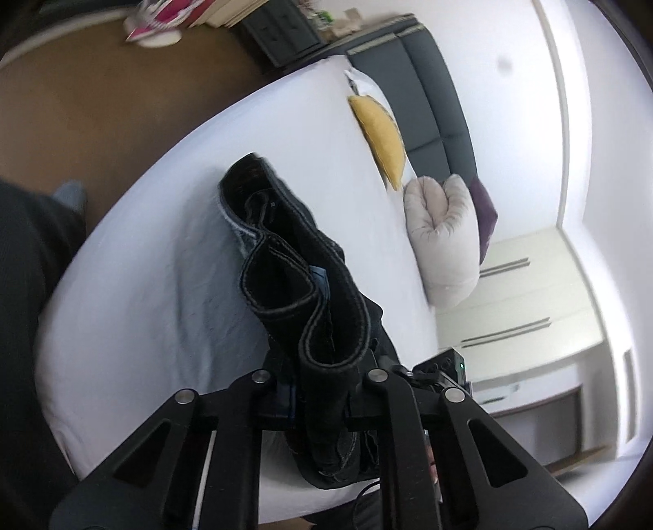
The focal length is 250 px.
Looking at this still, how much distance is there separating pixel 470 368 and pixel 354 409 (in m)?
3.233

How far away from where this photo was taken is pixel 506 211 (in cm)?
211.0

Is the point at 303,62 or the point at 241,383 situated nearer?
the point at 241,383

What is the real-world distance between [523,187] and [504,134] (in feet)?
2.132

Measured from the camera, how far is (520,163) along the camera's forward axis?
1.690 m

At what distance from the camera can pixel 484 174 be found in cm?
189.3

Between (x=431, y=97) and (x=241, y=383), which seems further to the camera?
(x=431, y=97)

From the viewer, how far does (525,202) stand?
6.450 ft

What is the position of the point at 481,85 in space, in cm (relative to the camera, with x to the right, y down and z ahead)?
(130.4, -148.9, 129.8)

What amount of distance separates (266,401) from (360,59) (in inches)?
80.26

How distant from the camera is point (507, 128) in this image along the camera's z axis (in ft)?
4.907

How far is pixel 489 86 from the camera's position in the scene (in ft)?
4.196

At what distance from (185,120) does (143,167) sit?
0.338 metres

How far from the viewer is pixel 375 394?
0.260 feet

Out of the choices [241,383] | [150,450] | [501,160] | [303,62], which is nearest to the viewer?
[150,450]

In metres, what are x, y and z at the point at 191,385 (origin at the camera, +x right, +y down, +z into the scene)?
(-0.085, 0.077, 0.139)

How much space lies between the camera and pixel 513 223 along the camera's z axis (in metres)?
2.196
